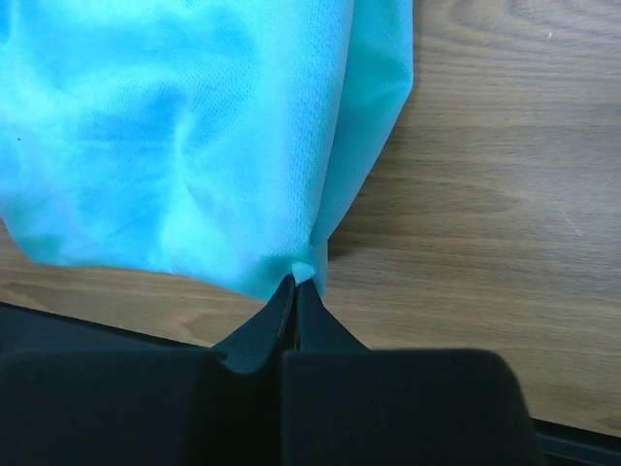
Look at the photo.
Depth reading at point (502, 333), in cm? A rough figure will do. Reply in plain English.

Looks like 18 cm.

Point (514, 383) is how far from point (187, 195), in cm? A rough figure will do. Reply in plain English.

About 18 cm apart.

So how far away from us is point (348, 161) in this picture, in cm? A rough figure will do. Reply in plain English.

16 cm, roughly.

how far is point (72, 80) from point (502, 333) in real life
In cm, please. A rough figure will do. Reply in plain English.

Around 24 cm, point to point.

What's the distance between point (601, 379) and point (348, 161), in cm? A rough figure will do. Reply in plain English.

The distance is about 15 cm.

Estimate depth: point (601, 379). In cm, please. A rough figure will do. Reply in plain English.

It's roughly 17 cm from the lens.

